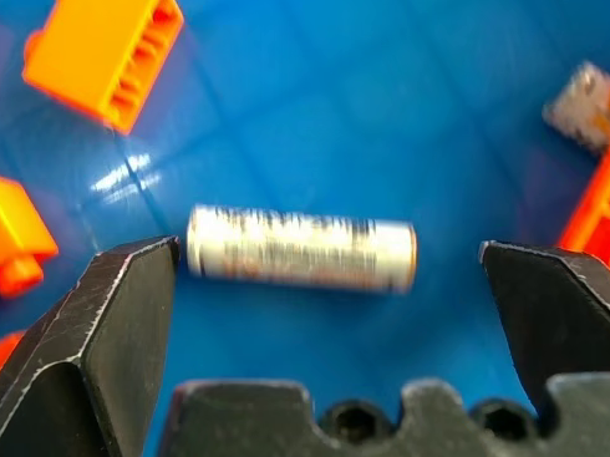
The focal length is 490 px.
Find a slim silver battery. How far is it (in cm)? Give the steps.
Location: (300, 249)
Edge pixels: (186, 240), (416, 259)
Span in the image = √((416 - 186)² + (259 - 240)²) = 231 px
Actual span ≈ 4.6 cm
Depth = focal length · actual span / span in the image = 490 · 4.6 / 231 = 9.8 cm
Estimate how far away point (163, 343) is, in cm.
9.3
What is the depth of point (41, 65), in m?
0.096
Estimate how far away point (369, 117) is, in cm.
10.9
